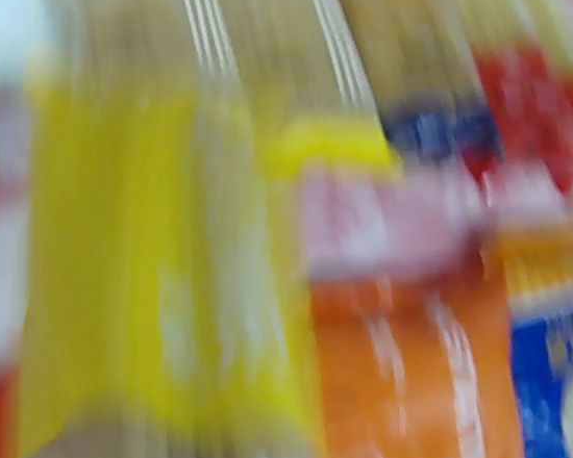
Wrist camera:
Out of point column 346, row 250 and point column 452, row 376, the one further from the camera is point column 346, row 250.
Measured point to point, point column 459, row 429 and point column 9, row 42 are 28 cm apart.
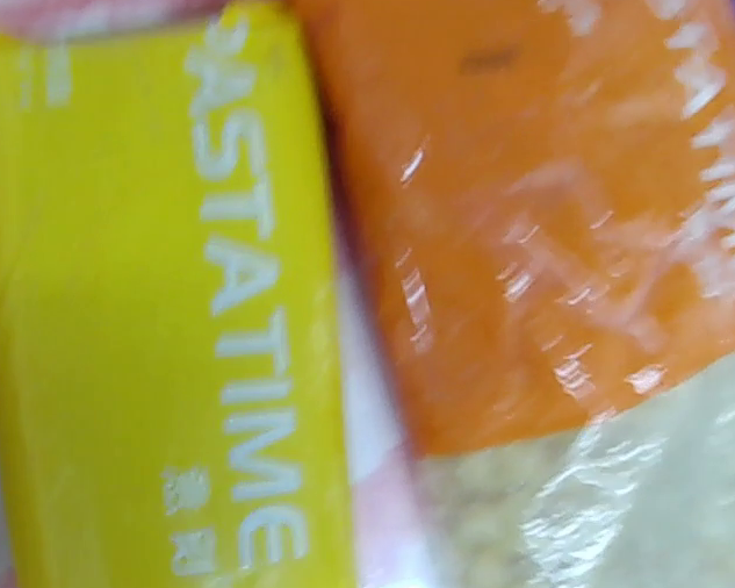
Measured point to point, point column 324, row 550 and point column 472, row 582 are 5 cm apart.
